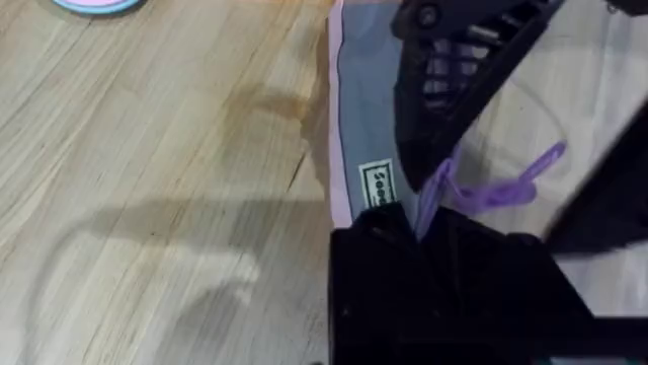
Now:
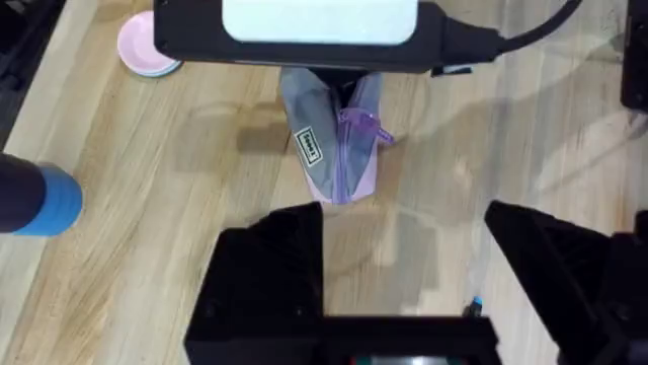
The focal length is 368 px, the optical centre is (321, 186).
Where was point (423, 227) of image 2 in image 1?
hidden
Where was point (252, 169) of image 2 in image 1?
[231, 206]
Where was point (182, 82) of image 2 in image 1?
[135, 34]
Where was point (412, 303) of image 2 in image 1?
out of view
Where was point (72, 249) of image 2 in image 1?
out of view
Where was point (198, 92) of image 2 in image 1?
[161, 59]
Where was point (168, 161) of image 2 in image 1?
[80, 166]
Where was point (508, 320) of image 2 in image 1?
out of view
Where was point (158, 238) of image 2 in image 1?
[29, 308]
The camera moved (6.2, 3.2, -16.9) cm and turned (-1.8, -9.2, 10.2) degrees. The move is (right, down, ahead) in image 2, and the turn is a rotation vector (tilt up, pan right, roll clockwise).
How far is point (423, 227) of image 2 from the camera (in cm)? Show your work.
In image 1: hidden, so can't triangulate
Estimated depth ≈ 41.7 cm
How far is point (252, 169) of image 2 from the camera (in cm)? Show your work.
In image 1: (231, 206)
Lens distortion: small
With the camera's turn undone = (231, 206) rotated by (1.8, 9.2, -10.2) degrees = (295, 204)
Disparity in x = 295 - 252 = 43 px
Pixels from centre = 295 - 321 = -26 px
Depth = (focal length · move right - pixels from centre · move ahead) / disparity = (368 · 6.2 - (-26) · (-16.9)) / 43 = (2281.6 - 439.4) / 43 = 1842.2 / 43 = 42.8 cm
